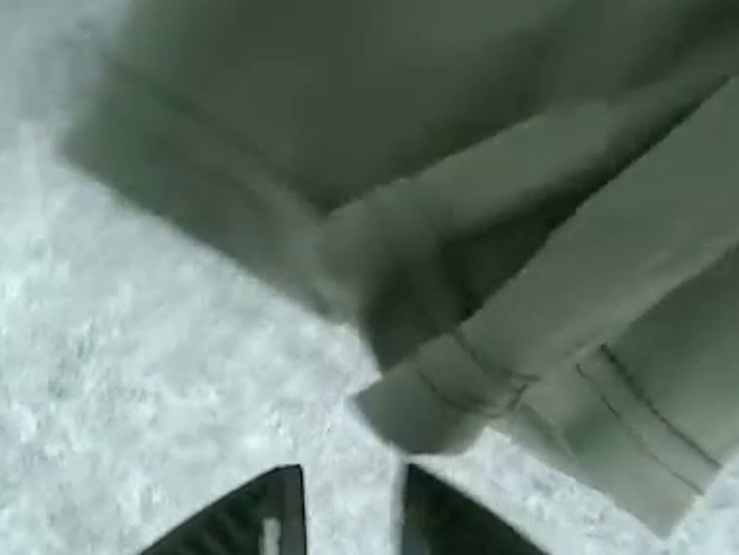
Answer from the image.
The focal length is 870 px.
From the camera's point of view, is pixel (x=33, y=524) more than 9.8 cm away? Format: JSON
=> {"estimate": true}
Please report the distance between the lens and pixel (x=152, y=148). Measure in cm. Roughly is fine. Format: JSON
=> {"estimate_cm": 16}
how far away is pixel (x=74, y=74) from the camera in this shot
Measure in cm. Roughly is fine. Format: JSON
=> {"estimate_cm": 16}
